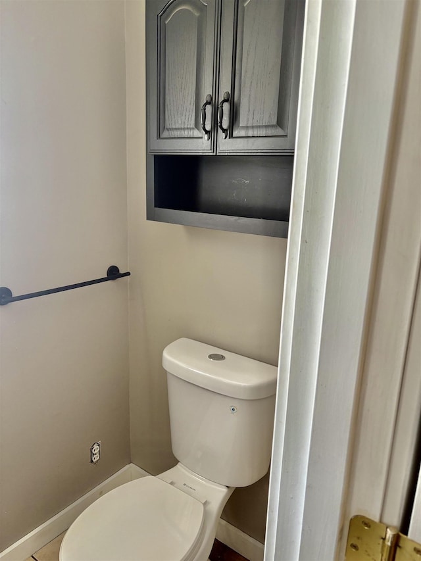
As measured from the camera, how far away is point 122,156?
1615 mm

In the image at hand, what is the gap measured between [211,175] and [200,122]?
30cm

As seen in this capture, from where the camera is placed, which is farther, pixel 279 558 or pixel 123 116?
pixel 123 116

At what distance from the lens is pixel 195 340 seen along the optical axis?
1.57 m

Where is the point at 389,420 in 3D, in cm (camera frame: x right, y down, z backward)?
(17, 14, -40)

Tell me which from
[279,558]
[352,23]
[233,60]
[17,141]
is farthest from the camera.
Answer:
[17,141]

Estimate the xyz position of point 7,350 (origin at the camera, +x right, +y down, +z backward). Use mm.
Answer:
(-661, 229, -1357)

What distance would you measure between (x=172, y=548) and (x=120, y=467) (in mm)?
809

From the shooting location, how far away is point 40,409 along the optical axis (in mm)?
1494

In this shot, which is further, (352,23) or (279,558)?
(279,558)

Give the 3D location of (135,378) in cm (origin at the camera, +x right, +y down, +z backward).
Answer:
(-32, 43, -181)

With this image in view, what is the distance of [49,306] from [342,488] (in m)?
1.25

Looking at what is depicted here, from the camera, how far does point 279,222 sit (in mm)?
1071

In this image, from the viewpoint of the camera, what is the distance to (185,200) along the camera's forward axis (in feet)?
4.82

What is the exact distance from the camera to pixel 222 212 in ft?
4.71

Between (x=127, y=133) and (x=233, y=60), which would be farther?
(x=127, y=133)

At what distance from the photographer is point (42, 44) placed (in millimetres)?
1291

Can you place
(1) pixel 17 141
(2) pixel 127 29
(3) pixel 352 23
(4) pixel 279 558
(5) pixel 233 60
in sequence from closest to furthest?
1. (3) pixel 352 23
2. (4) pixel 279 558
3. (5) pixel 233 60
4. (1) pixel 17 141
5. (2) pixel 127 29

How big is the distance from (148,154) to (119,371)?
93 cm

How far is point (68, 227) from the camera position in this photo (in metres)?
1.48

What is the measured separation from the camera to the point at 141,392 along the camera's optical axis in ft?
5.90

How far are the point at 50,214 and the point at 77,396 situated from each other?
27.8 inches

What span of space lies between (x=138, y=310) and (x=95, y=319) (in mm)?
183
